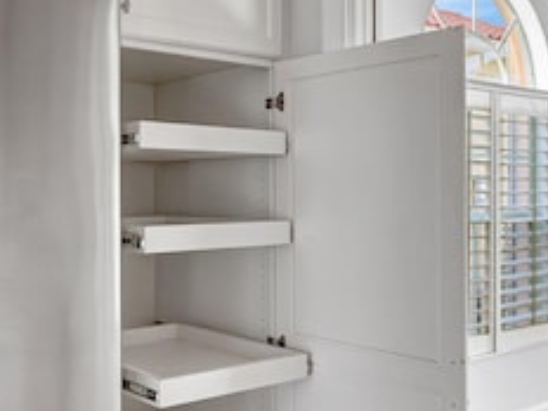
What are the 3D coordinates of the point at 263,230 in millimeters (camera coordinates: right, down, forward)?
(-42, 70, 1980)

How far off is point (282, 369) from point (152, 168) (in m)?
0.92

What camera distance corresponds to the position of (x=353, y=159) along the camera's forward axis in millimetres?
1880

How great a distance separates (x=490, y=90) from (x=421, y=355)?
2.39 m

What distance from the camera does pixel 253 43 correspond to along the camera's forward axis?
2.03 metres

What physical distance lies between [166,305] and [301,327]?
2.01 feet

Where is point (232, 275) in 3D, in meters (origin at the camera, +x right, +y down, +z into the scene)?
(-0.14, 0.22, 2.24)

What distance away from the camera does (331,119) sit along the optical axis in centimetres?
193

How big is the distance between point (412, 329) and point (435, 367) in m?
0.10

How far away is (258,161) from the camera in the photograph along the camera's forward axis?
214 cm

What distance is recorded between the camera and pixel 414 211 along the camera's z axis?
1.75 metres

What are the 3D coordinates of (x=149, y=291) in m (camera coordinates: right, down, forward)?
(-0.45, 0.31, 2.46)

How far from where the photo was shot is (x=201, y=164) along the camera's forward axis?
2324mm

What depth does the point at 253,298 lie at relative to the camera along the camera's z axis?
2.16 meters

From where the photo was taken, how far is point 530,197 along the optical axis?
4133mm

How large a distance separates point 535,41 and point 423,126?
2.74m

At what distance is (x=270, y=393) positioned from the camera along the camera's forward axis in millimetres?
2137

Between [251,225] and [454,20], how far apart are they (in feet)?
7.48
